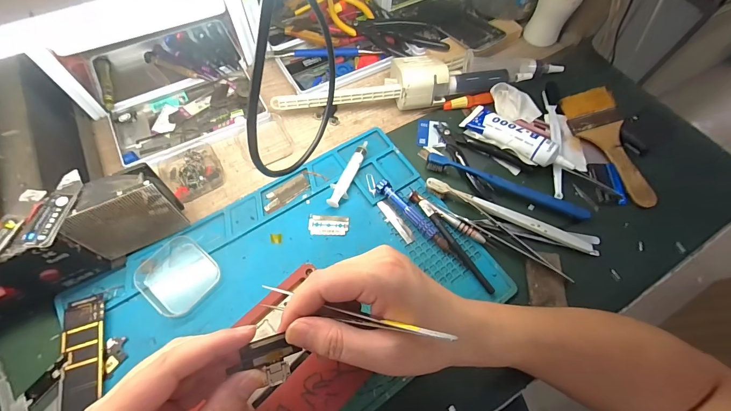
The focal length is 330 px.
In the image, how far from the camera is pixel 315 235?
35.7 centimetres

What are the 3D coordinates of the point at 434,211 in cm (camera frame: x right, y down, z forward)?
(7.5, 0.6, 36.0)

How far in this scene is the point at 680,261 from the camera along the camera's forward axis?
361 mm

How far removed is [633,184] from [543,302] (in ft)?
0.635

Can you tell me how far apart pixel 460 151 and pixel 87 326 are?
422 millimetres

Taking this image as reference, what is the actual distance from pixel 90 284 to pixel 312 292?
0.866 ft

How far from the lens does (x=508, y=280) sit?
33.8 centimetres

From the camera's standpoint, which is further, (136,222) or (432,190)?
(432,190)

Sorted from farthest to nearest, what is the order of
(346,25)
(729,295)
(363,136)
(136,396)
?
(729,295)
(346,25)
(363,136)
(136,396)

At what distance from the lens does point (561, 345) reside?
240 mm

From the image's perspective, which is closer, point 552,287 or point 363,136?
point 552,287

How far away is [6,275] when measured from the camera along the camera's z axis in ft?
0.887

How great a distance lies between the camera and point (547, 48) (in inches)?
20.01

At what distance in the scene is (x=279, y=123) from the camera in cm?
42.5

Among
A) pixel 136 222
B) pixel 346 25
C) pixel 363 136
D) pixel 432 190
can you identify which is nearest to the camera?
pixel 136 222

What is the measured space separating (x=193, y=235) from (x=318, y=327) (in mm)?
215

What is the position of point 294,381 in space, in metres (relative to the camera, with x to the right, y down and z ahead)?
(-0.052, 0.129, 0.244)

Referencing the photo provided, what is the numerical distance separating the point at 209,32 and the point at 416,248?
17.25 inches

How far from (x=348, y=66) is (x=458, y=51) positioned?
15.6 centimetres

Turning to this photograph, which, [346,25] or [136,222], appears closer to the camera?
[136,222]

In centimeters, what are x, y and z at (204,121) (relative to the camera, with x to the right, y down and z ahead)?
(-20.4, -10.6, 42.0)

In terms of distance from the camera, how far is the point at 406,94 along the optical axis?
0.412 m

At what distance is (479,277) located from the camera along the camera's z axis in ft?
1.093
